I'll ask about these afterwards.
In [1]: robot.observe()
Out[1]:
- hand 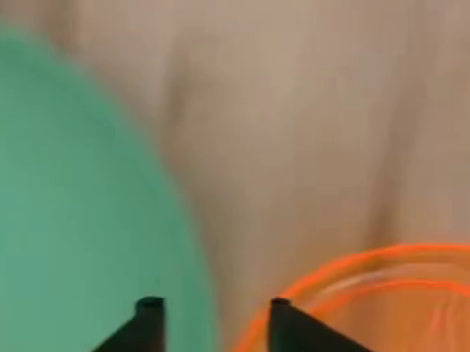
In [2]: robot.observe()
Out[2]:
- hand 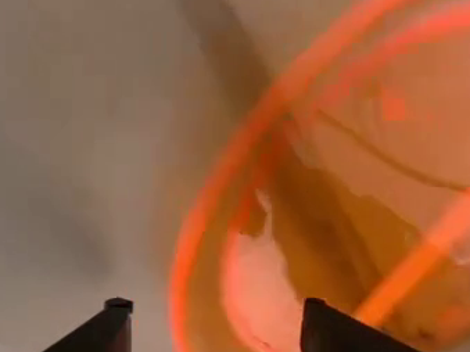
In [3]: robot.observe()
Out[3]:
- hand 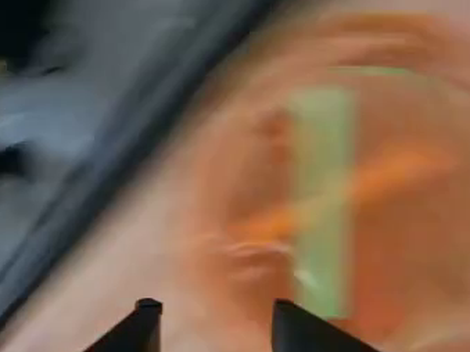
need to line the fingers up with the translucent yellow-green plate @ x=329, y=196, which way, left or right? right
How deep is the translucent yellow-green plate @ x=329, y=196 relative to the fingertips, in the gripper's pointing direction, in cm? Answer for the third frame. 9.9 cm
